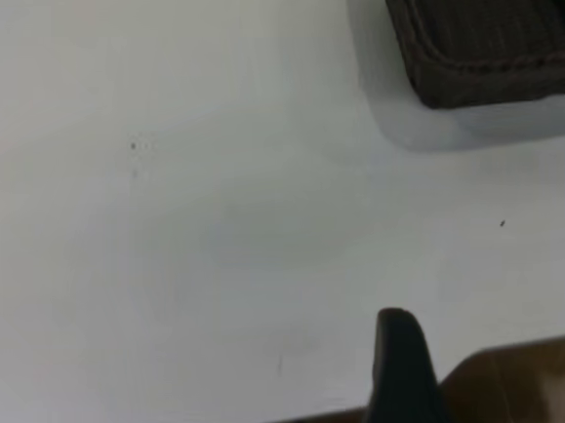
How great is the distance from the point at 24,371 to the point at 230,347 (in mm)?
142

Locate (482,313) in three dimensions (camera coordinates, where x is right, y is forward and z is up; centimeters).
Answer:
(14.4, 43.0, -7.3)

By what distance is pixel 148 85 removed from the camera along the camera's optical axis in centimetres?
51.3

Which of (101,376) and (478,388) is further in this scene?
(478,388)

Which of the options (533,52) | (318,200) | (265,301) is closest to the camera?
(265,301)

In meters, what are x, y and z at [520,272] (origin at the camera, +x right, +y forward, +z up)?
(0.176, 0.442, -0.045)

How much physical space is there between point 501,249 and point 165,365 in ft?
0.853

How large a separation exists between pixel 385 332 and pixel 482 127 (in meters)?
0.418

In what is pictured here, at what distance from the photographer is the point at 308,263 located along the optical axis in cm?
44.7

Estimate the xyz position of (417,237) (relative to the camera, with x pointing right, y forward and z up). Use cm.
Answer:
(10.3, 45.4, -2.0)

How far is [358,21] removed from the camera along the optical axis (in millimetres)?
538

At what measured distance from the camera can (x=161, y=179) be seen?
477 mm

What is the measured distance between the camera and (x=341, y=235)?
1.495 feet

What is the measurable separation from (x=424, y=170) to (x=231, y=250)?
167 mm

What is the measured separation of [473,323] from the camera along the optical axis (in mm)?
427

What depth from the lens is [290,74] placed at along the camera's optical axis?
1.694 ft

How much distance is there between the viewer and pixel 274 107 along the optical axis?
0.503 metres

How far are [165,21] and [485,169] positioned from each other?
12.03 inches

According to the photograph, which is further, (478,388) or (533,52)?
(478,388)

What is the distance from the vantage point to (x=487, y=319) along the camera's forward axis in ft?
1.405

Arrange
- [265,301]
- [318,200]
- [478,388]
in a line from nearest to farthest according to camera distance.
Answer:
[265,301], [318,200], [478,388]

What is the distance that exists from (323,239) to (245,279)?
2.62 inches
